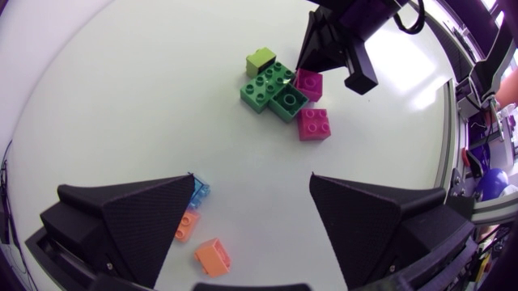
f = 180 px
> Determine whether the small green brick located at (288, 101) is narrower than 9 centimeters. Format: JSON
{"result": true}
